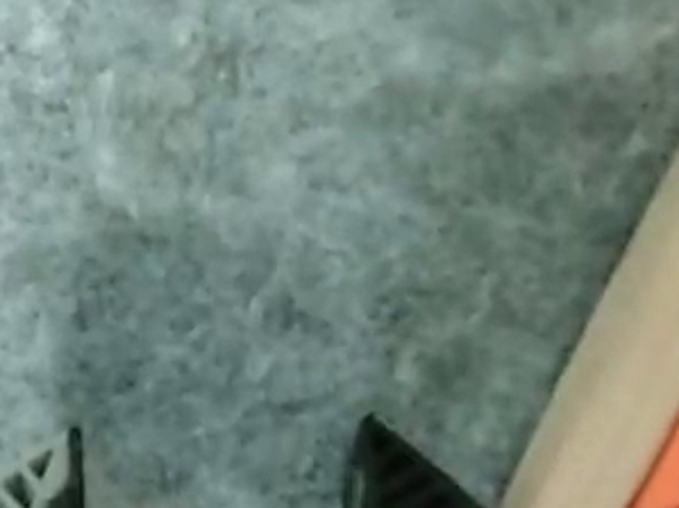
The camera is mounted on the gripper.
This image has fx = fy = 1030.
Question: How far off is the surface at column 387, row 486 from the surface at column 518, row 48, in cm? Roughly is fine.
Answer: 5 cm.

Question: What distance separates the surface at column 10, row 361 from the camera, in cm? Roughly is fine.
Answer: 11 cm.

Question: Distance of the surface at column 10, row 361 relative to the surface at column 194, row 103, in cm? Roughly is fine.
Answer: 3 cm.

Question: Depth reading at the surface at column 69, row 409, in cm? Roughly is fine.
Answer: 11 cm.

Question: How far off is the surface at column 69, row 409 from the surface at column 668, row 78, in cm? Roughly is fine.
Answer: 7 cm.

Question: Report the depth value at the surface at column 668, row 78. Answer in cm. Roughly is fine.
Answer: 11 cm.

